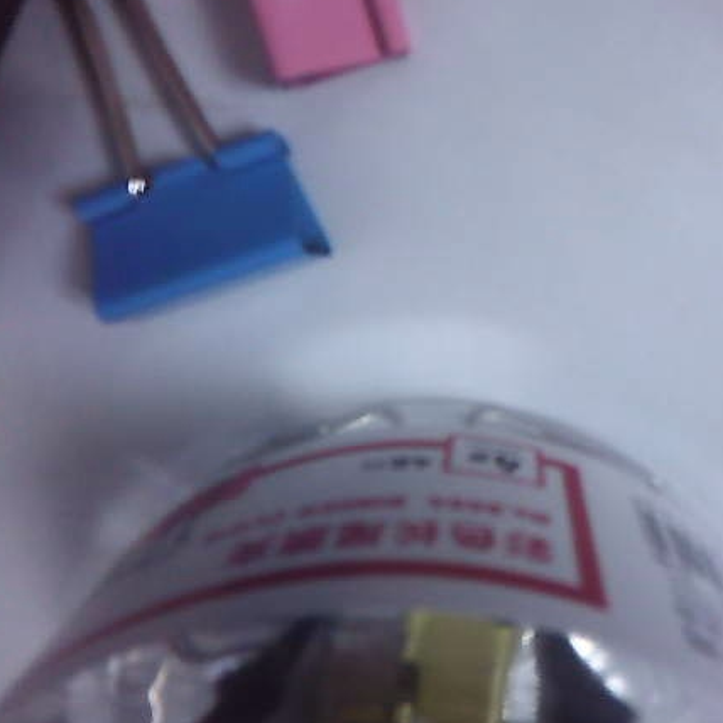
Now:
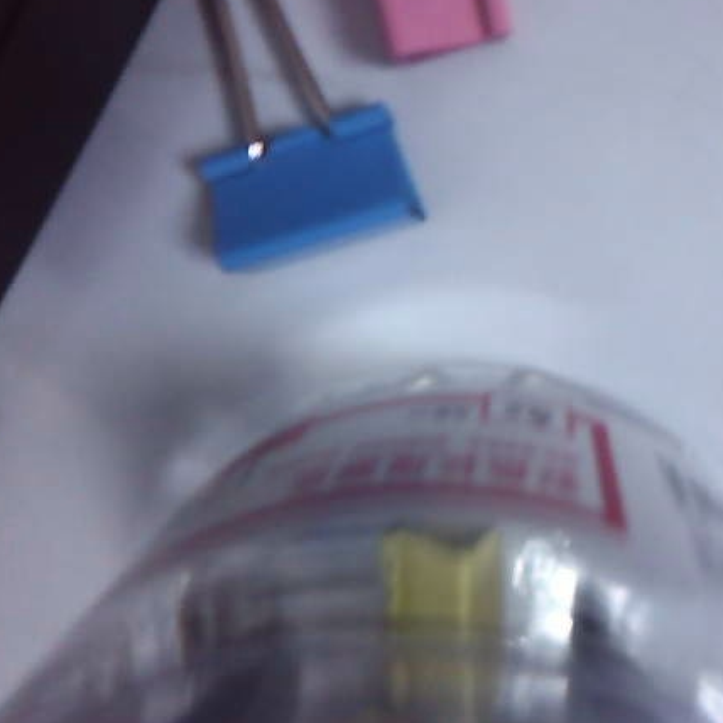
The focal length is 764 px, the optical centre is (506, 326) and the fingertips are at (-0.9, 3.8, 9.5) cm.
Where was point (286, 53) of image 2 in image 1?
[164, 78]
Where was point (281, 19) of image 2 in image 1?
[157, 41]
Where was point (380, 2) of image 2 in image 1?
[260, 19]
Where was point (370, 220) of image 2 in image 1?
[270, 257]
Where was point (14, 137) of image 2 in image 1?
out of view
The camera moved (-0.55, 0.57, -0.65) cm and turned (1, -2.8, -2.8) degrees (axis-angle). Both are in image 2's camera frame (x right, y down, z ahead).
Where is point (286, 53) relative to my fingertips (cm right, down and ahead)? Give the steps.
Same point in image 1: (164, 78)
Lens distortion: small
Corrected for the turn = (164, 78) rotated by (-1, 2.8, 2.8) degrees = (221, 82)
Shift in x = 221 - 286 = -65 px
Pixels from centre = 221 - 506 = -285 px
Depth = (focal length * move right - pixels from centre * move ahead) / shift = (764 * (-0.55) - (-285) * (-0.65)) / (-65) = (-420.2 - 185.25) / (-65) = -605.45 / (-65) = 9.3 cm
Right of the camera = (x - centre x) * depth / focal length = (286 - 506) * 9.3 / 764 = -2.7 cm
Down from the camera = (y - centre y) * depth / focal length = (53 - 326) * 9.3 / 764 = -3.3 cm
From the fingertips = (right, down, depth) - fingertips = (-2.7, -3.3, 9.3) - (-0.9, 3.8, 9.5) = (-1.8, -7.1, -0.2) cm
Between the fingers? no
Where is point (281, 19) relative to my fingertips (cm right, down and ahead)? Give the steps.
Same point in image 1: (157, 41)
Lens distortion: small
Corrected for the turn = (157, 41) rotated by (-1, 2.8, 2.8) degrees = (217, 46)
Shift in x = 217 - 281 = -64 px
Pixels from centre = 217 - 506 = -289 px
Depth = (focal length * move right - pixels from centre * move ahead) / shift = (764 * (-0.55) - (-289) * (-0.65)) / (-64) = (-420.2 - 187.85) / (-64) = -608.05 / (-64) = 9.5 cm
Right of the camera = (x - centre x) * depth / focal length = (281 - 506) * 9.5 / 764 = -2.8 cm
Down from the camera = (y - centre y) * depth / focal length = (19 - 326) * 9.5 / 764 = -3.8 cm
From the fingertips = (right, down, depth) - fingertips = (-2.8, -3.8, 9.5) - (-0.9, 3.8, 9.5) = (-1.9, -7.6, 0.0) cm
Between the fingers? no
